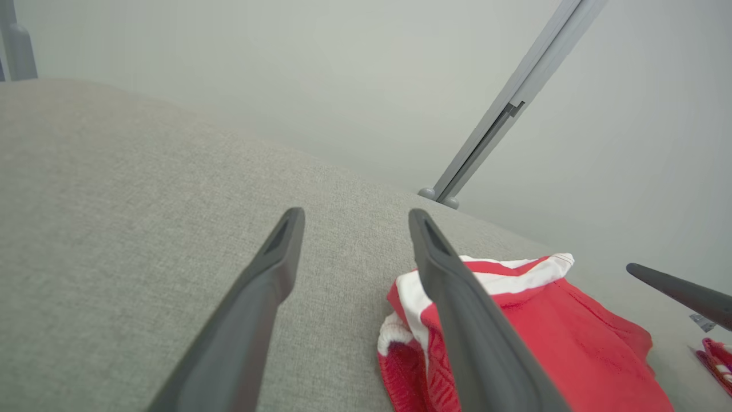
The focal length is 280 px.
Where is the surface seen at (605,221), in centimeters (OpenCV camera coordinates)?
(64.7, 6.8, 73.1)

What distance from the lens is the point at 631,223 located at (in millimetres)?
729

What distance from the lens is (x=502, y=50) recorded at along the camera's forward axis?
1.728ft

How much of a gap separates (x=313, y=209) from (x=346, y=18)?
1.393ft

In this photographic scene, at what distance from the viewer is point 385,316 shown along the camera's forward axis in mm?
200

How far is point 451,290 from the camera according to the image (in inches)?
2.84

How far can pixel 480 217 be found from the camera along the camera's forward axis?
0.750 m

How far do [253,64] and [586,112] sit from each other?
704 mm

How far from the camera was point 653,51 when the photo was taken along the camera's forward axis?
502 mm

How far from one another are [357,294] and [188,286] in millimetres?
110

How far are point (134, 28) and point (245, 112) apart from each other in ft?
0.858

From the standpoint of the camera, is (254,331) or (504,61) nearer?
(254,331)

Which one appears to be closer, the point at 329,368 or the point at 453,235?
the point at 329,368

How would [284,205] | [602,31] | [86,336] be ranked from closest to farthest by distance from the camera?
[86,336], [284,205], [602,31]

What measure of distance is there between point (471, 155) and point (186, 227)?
1.996ft

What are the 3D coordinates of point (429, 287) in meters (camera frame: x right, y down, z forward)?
(0.019, 0.027, 0.082)

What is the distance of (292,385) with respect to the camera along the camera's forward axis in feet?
0.480

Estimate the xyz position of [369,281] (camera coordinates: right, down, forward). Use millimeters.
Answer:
(3, 67, 220)

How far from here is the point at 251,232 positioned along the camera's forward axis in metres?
0.215

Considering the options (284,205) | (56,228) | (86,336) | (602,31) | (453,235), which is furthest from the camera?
(602,31)

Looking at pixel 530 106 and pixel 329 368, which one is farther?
pixel 530 106

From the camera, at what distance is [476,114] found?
0.599 meters

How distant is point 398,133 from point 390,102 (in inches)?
2.74
